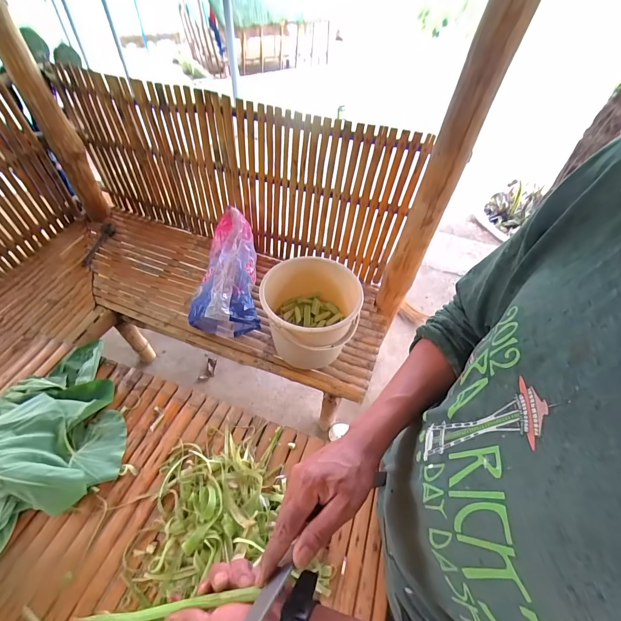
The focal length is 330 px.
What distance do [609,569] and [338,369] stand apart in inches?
39.61

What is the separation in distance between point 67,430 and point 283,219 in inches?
41.21

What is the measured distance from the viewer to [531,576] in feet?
0.659

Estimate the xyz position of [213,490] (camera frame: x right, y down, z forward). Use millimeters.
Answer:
(-168, 312, 566)

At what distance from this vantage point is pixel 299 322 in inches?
44.12

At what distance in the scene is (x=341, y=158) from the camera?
3.651 ft

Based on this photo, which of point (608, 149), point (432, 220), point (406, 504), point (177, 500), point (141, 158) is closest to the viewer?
point (608, 149)

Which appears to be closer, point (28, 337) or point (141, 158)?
point (28, 337)

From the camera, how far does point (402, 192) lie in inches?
44.24

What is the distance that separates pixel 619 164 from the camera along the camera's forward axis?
8.64 inches

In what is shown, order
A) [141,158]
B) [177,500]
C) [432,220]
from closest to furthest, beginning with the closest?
[177,500] < [432,220] < [141,158]

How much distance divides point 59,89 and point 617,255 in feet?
5.723

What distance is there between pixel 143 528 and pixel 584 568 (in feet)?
2.026

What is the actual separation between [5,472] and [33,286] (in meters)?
1.077

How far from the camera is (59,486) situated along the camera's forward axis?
1.787 ft

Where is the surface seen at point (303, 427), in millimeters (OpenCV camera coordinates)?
(-31, 532, 1494)

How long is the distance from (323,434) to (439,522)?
124.4 cm

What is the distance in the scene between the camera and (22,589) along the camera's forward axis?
0.498 metres

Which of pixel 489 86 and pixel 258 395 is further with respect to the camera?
pixel 258 395

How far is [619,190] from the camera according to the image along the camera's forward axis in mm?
216

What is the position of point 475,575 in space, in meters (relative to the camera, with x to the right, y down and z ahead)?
(0.126, 0.203, 0.251)

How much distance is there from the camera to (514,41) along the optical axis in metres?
0.655

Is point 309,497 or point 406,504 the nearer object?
point 309,497
